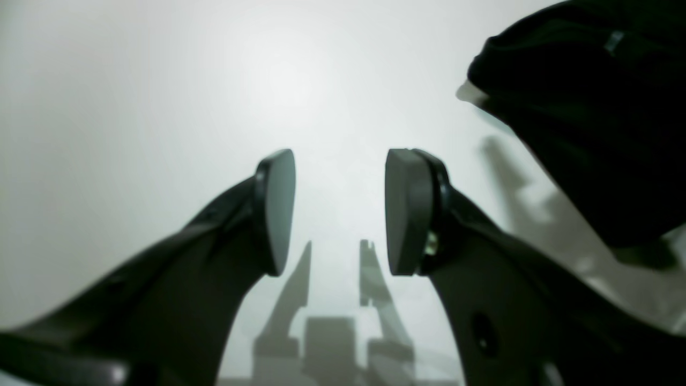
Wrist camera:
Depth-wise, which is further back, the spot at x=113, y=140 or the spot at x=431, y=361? The spot at x=113, y=140
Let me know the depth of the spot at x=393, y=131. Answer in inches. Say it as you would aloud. Ten inches
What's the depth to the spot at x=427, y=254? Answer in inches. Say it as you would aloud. Three inches
